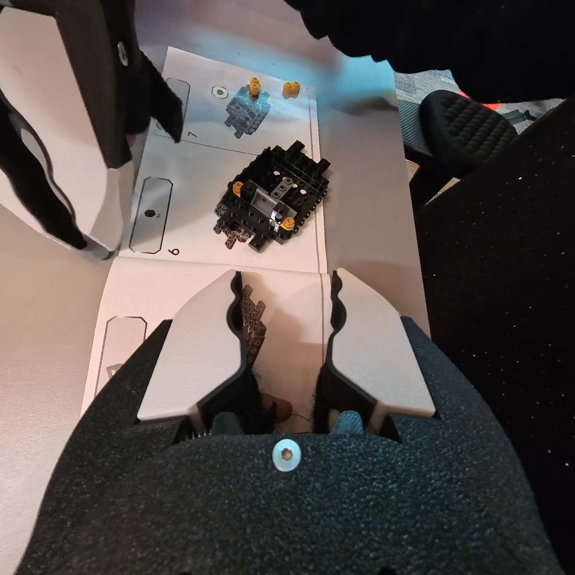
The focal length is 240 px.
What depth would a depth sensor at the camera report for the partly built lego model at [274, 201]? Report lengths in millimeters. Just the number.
154
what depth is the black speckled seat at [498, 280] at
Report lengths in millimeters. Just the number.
169
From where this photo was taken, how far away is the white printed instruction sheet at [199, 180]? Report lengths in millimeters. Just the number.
166
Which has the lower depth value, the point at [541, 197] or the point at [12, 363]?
point at [12, 363]
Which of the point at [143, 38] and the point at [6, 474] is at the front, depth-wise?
point at [6, 474]
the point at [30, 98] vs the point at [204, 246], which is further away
point at [204, 246]
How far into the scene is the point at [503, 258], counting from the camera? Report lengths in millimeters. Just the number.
170
